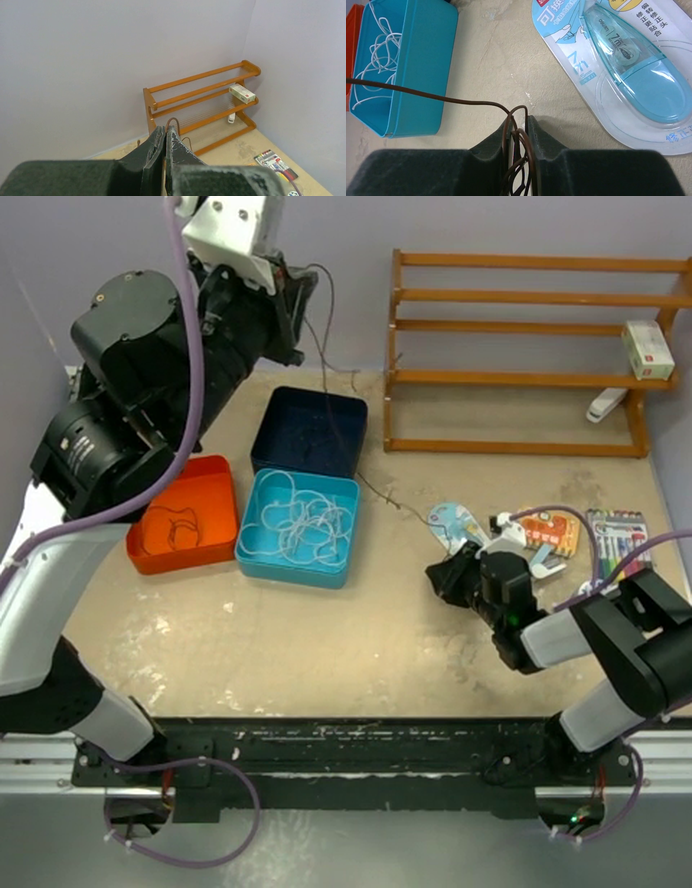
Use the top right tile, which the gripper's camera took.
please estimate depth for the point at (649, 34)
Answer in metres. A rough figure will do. 0.11 m
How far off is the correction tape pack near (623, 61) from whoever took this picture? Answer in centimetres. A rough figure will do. 10 cm
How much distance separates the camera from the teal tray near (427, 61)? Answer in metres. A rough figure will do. 0.21 m
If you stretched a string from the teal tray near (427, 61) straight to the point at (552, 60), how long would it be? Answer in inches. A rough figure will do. 6 in
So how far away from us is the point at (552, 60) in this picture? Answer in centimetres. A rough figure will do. 15 cm
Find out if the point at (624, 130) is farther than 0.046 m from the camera yes
